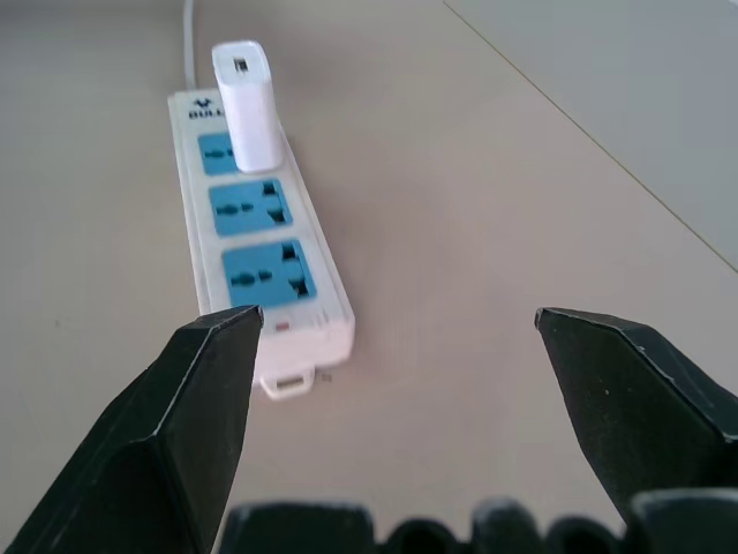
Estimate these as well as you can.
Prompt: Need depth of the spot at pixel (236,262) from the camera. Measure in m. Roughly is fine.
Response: It's about 0.20 m away.

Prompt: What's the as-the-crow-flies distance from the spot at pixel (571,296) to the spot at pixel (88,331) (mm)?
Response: roughly 251 mm

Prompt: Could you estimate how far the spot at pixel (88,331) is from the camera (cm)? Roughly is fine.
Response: 21 cm from the camera.

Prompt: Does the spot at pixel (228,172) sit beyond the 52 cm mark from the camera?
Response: Nope

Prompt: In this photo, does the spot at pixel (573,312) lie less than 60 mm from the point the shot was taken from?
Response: Nope

